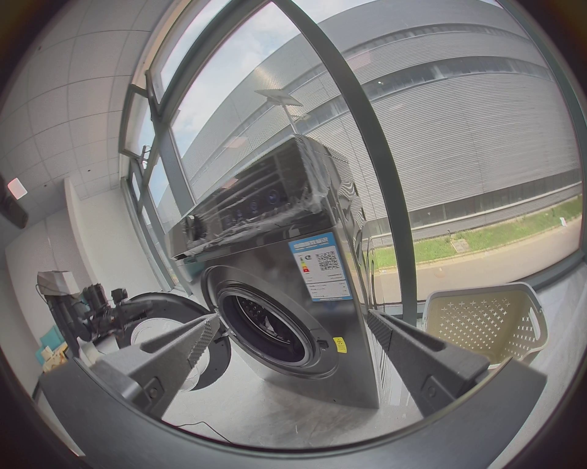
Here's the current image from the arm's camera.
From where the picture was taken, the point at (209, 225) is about 30 centimeters away.
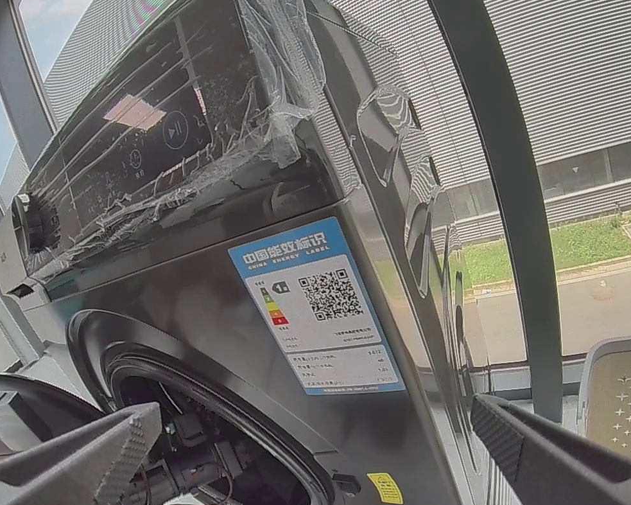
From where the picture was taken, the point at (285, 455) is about 29 centimeters away.
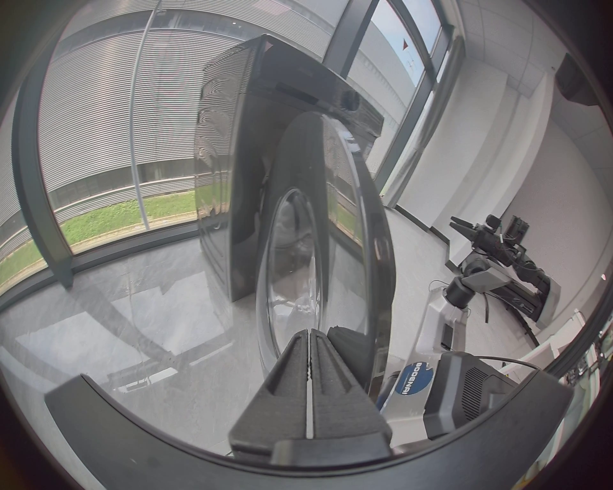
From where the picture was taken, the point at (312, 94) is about 30 centimeters away.
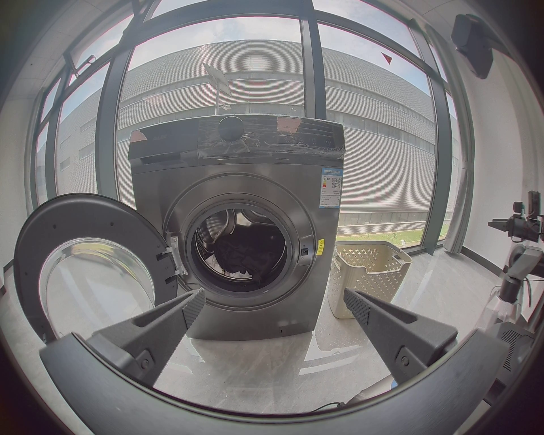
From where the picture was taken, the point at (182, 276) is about 42 centimeters away.
